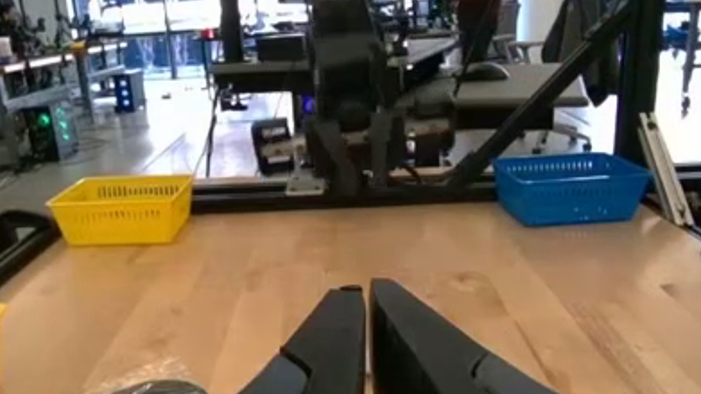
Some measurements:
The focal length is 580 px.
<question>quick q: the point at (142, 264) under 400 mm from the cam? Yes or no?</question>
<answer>no</answer>
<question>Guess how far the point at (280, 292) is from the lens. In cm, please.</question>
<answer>around 53.2 cm</answer>
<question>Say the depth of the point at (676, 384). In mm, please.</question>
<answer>around 393 mm</answer>
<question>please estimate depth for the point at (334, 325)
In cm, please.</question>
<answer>around 8.5 cm</answer>
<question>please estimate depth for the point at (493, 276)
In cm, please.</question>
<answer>around 54.5 cm</answer>
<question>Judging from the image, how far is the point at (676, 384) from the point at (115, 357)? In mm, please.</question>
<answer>around 397 mm</answer>
